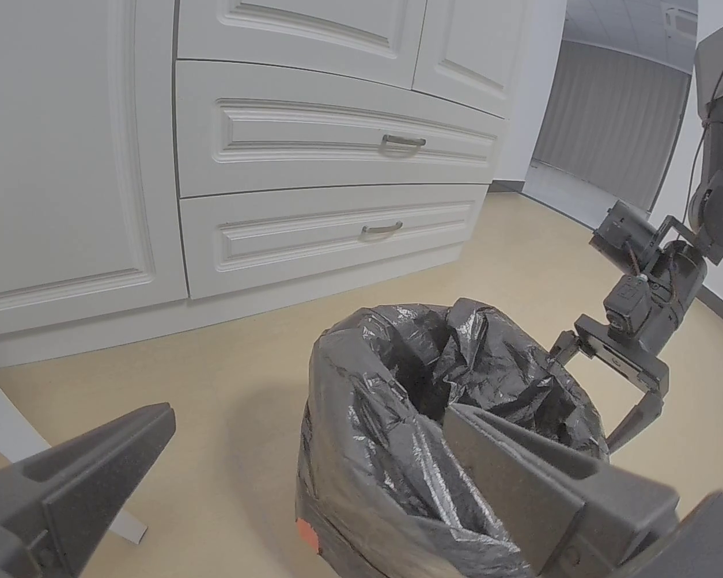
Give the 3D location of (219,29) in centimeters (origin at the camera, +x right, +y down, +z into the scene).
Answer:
(-15.7, -31.1, 25.0)

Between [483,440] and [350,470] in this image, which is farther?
[350,470]

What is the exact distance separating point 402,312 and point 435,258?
0.631m

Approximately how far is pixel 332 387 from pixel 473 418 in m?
0.118

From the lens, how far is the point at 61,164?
8.72 inches

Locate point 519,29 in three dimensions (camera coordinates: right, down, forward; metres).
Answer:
(0.421, -0.617, 0.542)

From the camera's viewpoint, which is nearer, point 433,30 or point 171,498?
point 171,498

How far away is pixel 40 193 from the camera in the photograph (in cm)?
21.9

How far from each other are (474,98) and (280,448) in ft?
2.531

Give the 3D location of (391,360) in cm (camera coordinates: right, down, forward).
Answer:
(2.8, 6.4, 26.9)

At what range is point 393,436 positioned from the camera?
0.165 meters

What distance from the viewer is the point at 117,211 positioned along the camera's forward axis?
0.299 meters

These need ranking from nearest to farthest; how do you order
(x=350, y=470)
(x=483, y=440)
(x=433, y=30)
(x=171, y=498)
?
1. (x=483, y=440)
2. (x=350, y=470)
3. (x=171, y=498)
4. (x=433, y=30)

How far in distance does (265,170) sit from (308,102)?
0.120 metres

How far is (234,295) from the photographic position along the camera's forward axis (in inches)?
20.08

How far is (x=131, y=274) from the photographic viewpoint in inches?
14.17

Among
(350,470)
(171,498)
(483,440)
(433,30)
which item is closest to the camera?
(483,440)

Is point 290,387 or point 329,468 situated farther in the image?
point 290,387

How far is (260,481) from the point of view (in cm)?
33.3

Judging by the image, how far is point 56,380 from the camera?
31.9 centimetres

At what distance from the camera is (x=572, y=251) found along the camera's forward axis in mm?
1335

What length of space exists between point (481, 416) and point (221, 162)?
408 millimetres

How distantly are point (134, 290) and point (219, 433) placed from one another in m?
0.252
